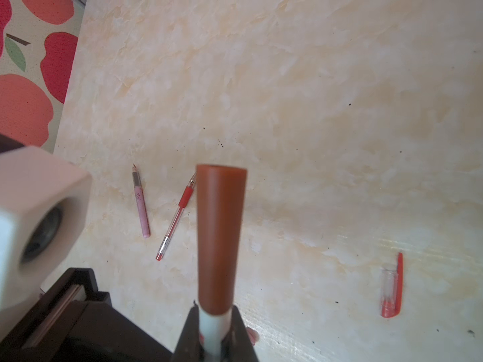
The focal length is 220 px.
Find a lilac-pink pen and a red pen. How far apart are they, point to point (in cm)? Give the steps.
Lilac-pink pen: pixel (134, 170), depth ≈ 39.4 cm
Red pen: pixel (188, 192), depth ≈ 31.9 cm
Difference across the image ≈ 10.8 cm
Depth difference = 39.4 - 31.9 = 7.5 cm
Distance = sqrt(difference across the image^2 + depth difference^2) = sqrt(10.8^2 + 7.5^2) = 13.1 cm
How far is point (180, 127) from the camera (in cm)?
35.3
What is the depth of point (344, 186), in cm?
22.1
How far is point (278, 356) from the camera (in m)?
0.233
